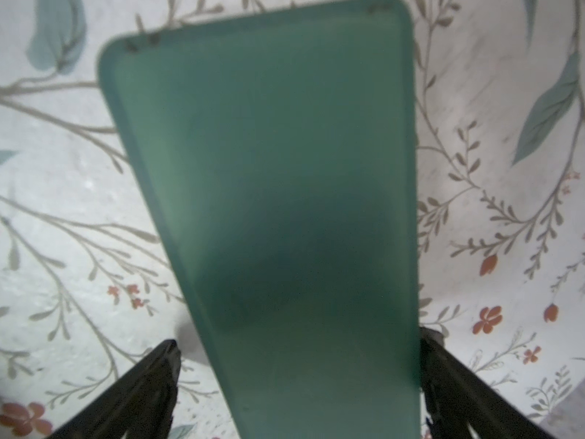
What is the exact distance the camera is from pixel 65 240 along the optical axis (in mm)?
83

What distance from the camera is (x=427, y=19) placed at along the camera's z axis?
77mm

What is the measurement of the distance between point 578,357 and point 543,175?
12.2cm

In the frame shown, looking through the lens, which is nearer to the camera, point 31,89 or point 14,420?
point 31,89

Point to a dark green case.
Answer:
(272,170)

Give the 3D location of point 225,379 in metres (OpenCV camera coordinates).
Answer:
(-0.029, 0.064, 0.108)

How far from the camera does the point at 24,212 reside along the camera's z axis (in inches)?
3.11

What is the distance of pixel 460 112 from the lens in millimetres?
88

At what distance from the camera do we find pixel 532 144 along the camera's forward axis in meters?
0.096

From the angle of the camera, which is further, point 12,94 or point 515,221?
point 515,221

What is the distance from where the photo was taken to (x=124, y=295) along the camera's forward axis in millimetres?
92

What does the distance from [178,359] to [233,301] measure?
0.032 metres

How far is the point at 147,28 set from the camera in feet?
0.225

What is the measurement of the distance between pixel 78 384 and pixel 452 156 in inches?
6.68

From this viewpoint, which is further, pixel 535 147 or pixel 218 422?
pixel 218 422

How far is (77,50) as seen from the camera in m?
0.068

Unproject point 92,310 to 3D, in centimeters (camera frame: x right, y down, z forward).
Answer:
(-7.3, 3.1, 9.2)

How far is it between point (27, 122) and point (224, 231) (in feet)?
0.203
